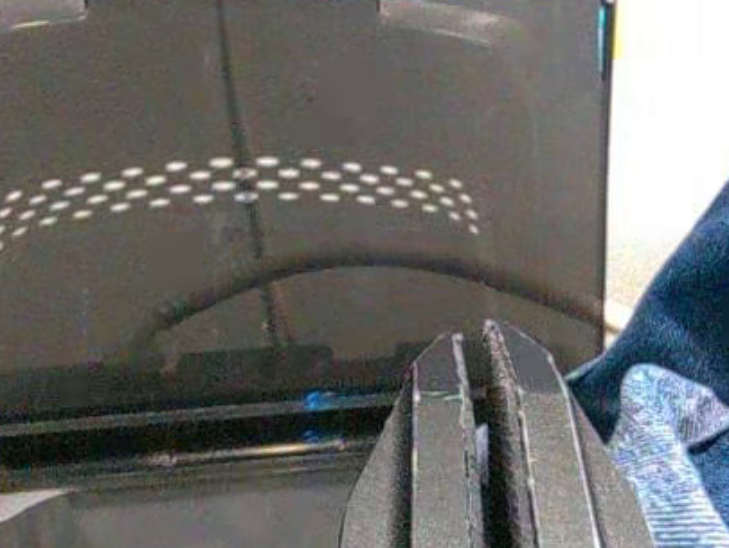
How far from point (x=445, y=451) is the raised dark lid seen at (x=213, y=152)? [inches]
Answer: 13.0 in
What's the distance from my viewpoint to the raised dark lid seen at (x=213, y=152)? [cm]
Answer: 39.2 cm
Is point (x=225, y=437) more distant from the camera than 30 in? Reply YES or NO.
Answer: NO
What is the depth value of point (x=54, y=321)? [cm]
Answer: 40.2 cm
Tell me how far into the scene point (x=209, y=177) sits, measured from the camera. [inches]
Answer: 15.6 in
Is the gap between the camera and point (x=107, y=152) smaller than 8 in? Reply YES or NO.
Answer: NO
